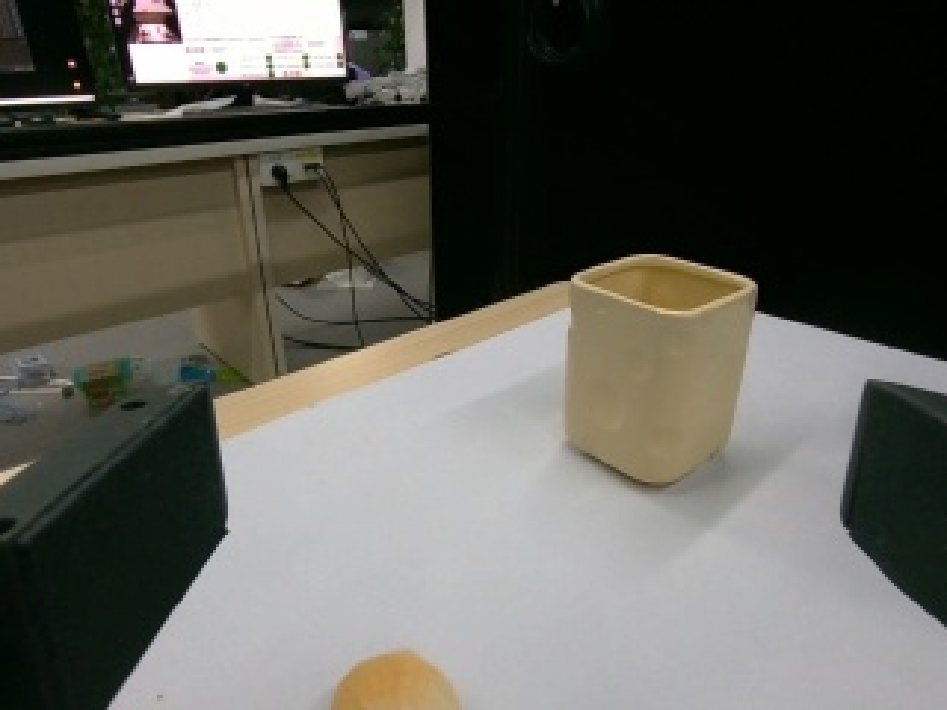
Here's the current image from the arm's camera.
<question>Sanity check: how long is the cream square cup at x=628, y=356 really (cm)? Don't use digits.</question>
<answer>Thirteen centimetres</answer>
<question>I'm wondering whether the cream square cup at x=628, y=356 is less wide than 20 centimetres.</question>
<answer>Yep</answer>
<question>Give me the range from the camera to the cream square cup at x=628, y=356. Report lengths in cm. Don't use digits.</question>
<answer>Thirty-four centimetres</answer>
